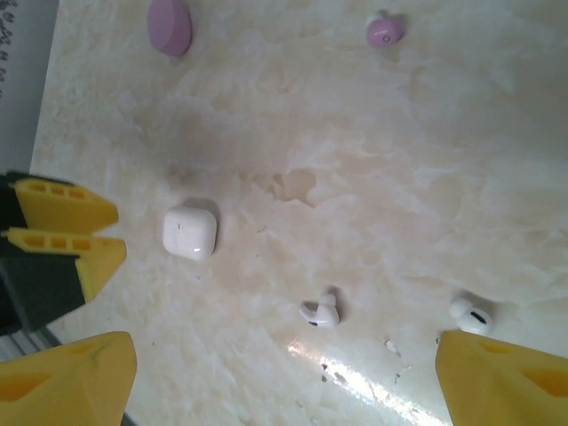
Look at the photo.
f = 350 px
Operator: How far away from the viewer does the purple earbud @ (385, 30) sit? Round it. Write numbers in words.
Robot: twenty-two centimetres
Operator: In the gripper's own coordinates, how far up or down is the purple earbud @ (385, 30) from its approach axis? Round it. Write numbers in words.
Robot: up eight centimetres
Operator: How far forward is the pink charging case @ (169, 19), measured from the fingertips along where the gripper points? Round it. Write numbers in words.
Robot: thirty-one centimetres
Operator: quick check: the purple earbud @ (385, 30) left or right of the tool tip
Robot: right
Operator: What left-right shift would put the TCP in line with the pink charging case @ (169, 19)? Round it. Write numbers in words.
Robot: left eleven centimetres
